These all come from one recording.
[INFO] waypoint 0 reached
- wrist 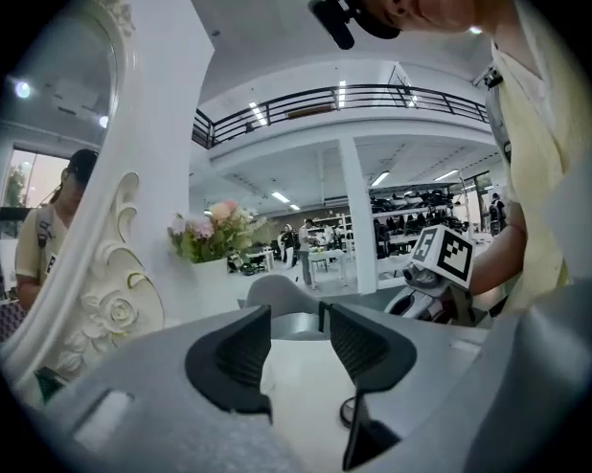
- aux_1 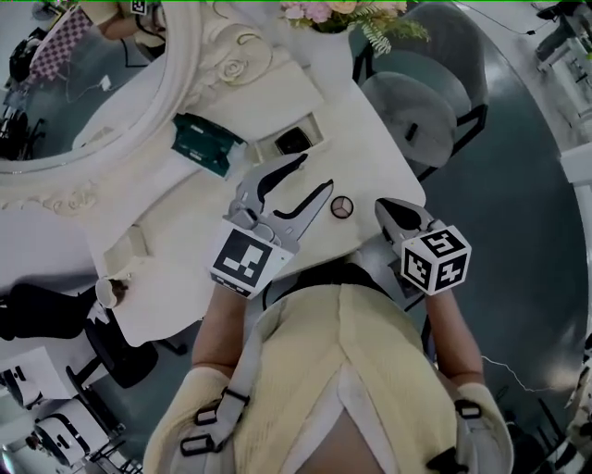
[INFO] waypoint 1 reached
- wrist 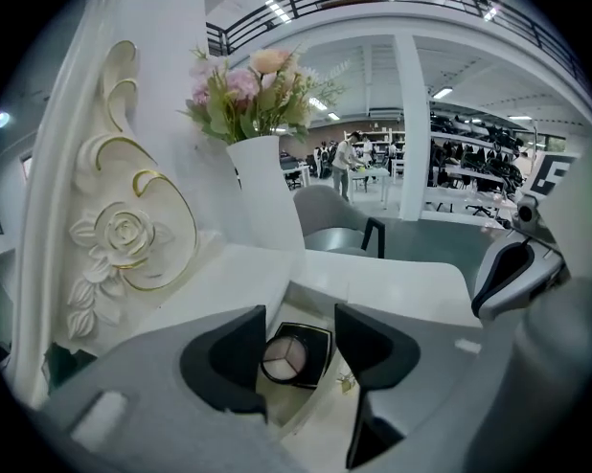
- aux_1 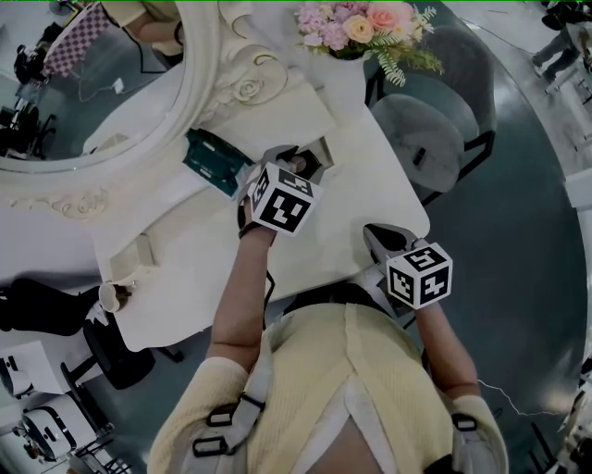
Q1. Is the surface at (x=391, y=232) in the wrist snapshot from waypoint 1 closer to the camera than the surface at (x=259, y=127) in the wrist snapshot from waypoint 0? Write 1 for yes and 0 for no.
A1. 1

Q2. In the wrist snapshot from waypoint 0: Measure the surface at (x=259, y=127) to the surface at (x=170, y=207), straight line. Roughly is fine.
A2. 2.9 metres

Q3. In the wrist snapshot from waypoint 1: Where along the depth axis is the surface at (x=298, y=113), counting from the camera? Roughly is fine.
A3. 0.2 metres

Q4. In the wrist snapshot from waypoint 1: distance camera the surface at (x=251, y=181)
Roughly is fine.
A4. 0.2 metres

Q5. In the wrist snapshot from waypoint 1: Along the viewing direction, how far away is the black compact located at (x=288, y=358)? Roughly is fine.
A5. 0.1 metres

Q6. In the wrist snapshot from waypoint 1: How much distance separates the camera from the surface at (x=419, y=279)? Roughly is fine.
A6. 0.2 metres

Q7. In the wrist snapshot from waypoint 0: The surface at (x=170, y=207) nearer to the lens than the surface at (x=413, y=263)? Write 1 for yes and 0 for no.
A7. 0

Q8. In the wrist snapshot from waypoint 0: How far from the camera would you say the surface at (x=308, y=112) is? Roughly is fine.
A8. 2.1 metres

